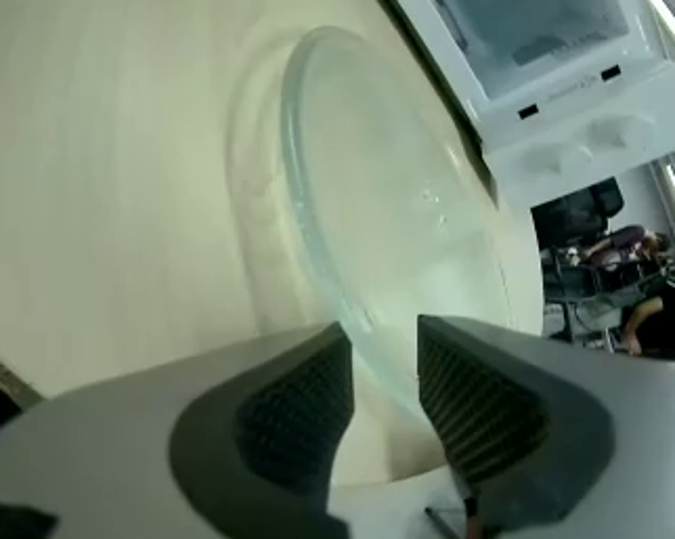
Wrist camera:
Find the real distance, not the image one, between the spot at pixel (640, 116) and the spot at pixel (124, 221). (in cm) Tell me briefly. Looks like 41.3 centimetres.
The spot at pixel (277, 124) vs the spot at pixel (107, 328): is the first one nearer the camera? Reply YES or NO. NO
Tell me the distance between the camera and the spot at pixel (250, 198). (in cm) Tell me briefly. Looks like 12.6 centimetres.
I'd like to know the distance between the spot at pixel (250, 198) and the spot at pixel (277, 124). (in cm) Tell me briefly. 4.5 centimetres
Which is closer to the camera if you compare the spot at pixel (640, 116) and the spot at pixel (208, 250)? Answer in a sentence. The spot at pixel (208, 250) is closer.
